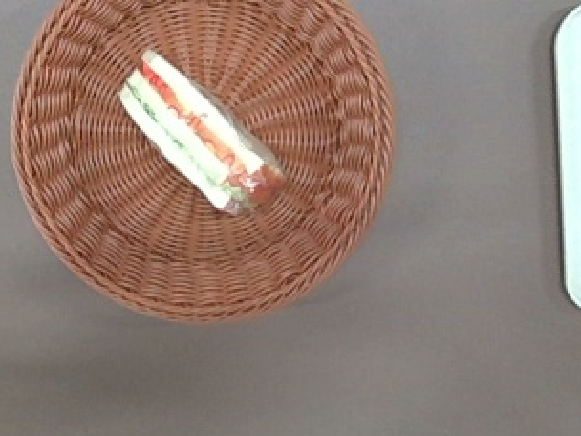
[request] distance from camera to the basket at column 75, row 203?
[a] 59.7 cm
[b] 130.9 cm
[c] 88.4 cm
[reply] [a] 59.7 cm
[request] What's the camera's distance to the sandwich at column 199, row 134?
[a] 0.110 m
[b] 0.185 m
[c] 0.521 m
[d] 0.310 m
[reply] [c] 0.521 m
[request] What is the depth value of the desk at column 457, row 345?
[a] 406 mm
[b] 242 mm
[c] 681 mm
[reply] [c] 681 mm
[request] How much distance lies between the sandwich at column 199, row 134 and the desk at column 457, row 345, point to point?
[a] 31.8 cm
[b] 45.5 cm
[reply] [a] 31.8 cm
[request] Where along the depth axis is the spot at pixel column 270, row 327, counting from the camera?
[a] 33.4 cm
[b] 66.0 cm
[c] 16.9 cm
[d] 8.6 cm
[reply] [b] 66.0 cm
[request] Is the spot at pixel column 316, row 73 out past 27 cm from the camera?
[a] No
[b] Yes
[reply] [b] Yes
